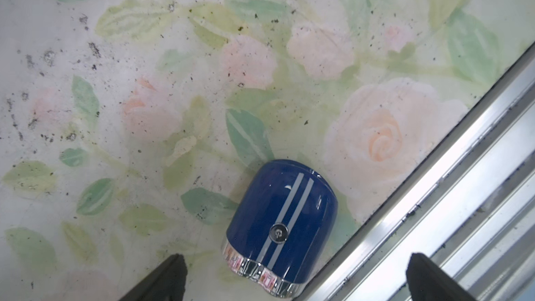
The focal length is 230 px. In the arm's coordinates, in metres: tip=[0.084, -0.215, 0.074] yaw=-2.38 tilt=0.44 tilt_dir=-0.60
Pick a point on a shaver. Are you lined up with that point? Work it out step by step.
Shaver: pixel (283, 224)
Going straight down, the gripper lands at: (304, 239)
Offset right in the image ≈ -0.011 m
Offset up in the image ≈ 0.008 m
Image right, in the arm's axes = (cos(yaw), sin(yaw)) = (cos(-2.38), sin(-2.38)) = (-0.724, -0.690)
Image up, in the arm's axes = (-sin(yaw), cos(yaw)) = (0.690, -0.724)
Move = offset right · image right + offset up · image up = -0.011 · (-0.724, -0.690) + 0.008 · (0.690, -0.724) = (0.013, 0.002) m
Target = tip + move = (0.084, -0.215) + (0.013, 0.002) = (0.097, -0.213) m
Length of the move = √(0.013² + 0.002²) = 0.013 m
Lined up (within 0.02 m)? 0.013 < 0.02, so yes
